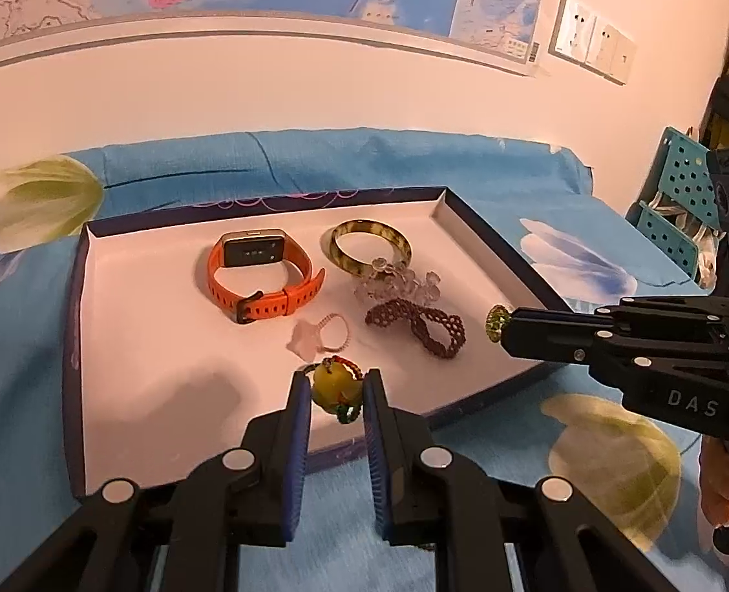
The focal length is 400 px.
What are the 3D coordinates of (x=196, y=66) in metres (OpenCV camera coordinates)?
(-0.136, -0.189, 0.267)

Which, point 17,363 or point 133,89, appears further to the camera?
point 133,89

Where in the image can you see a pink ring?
(322,337)

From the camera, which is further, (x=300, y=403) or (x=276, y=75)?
(x=276, y=75)

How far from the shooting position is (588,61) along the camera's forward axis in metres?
0.45

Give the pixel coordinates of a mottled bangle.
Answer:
(370,246)

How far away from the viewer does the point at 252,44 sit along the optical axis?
0.28 metres

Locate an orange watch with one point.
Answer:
(260, 282)

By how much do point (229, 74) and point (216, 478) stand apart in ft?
1.06

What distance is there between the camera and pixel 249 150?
12.69 inches

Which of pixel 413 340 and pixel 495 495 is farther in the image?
pixel 413 340

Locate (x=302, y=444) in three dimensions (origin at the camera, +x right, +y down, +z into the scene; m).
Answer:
(-0.015, 0.037, 0.094)

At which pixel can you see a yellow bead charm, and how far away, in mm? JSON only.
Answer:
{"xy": [335, 388], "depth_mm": 125}

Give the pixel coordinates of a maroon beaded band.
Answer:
(419, 327)

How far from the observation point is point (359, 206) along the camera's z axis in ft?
1.04

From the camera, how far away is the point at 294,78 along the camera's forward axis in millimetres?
317

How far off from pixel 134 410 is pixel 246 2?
308 mm

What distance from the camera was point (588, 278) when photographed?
34.7 centimetres

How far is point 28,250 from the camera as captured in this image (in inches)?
8.58

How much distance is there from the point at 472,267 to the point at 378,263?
8.8 centimetres

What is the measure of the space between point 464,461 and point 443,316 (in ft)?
0.55

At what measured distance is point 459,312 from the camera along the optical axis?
27.2 cm

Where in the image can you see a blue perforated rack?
[682, 196]
